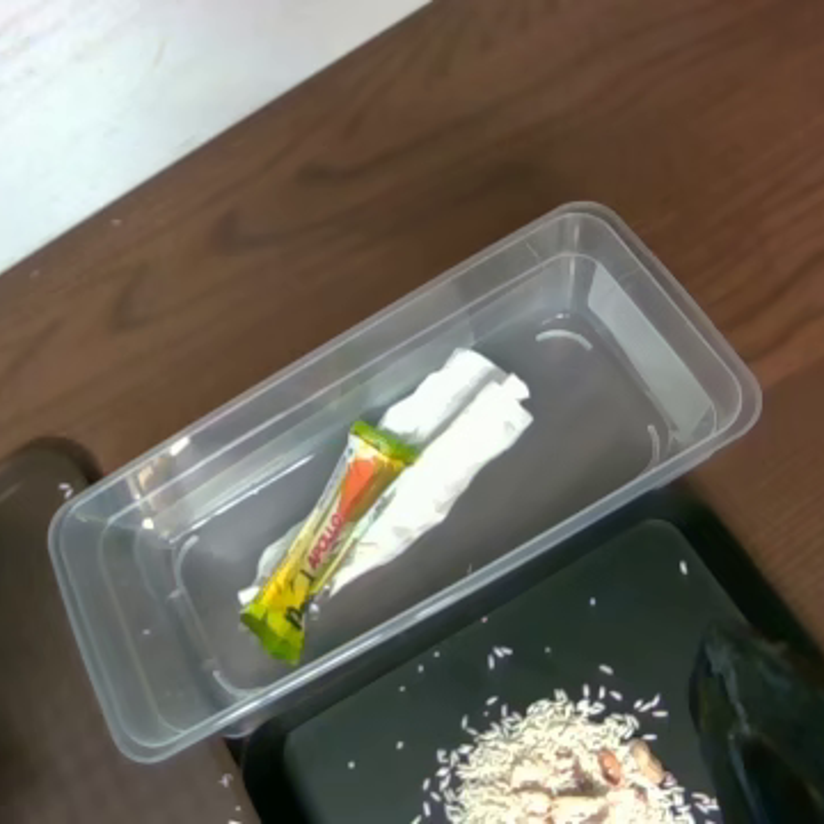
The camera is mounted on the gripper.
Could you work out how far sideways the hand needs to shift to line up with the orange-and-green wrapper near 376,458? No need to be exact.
Right: 3 cm

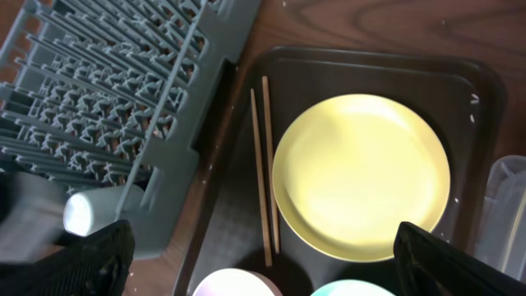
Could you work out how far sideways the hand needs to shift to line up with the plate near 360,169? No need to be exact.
Right: 12 cm

